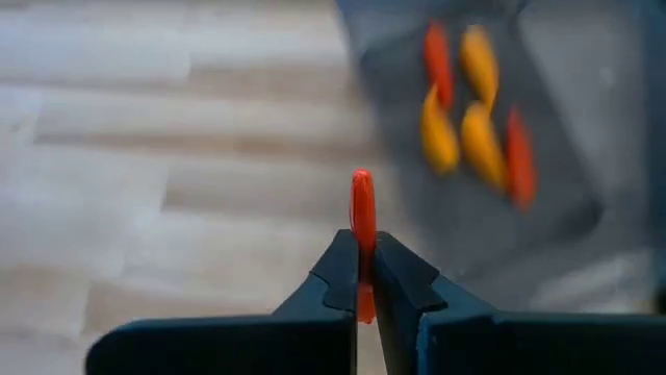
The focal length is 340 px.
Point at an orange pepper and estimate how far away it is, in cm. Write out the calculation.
Position in the image: (518, 147)
Endpoints: (517, 108), (524, 208)
Span in pixels = sqrt((524 - 517)^2 + (208 - 108)^2) = 100 px
True span: about 6.9 cm
Distance from the camera = focal length * true span / span in pixels = 340 * 6.9 / 100 = 23.5 cm
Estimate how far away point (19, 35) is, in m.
0.274
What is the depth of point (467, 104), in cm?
23.1
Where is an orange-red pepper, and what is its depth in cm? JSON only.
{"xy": [435, 46], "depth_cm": 23.5}
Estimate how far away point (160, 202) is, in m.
0.244
